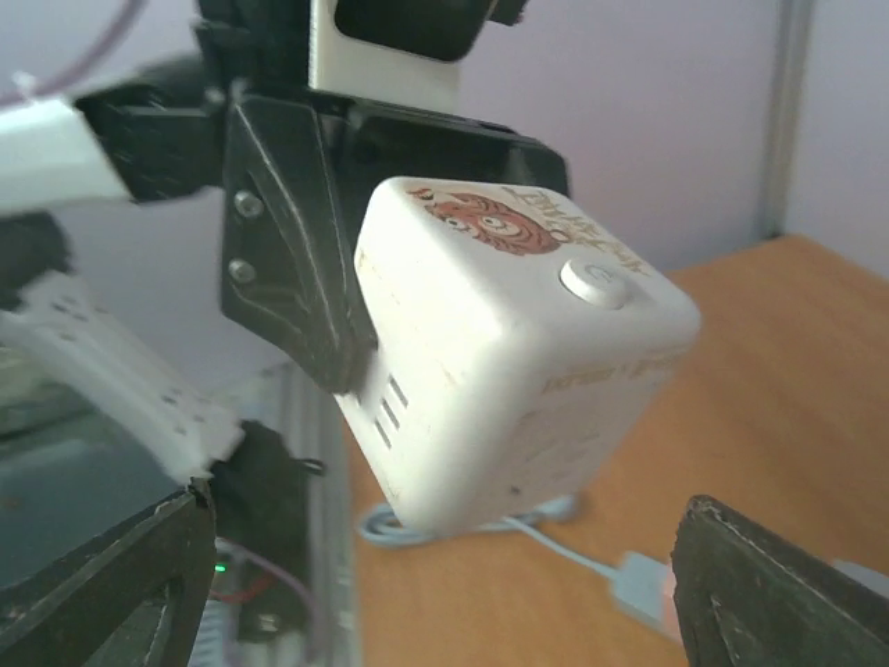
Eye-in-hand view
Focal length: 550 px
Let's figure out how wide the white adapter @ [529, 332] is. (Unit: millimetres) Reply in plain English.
To grasp the white adapter @ [529, 332], the gripper must open about 71 mm.
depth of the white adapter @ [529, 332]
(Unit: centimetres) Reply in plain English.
In camera coordinates, the white adapter @ [529, 332] has a depth of 8.4 cm.
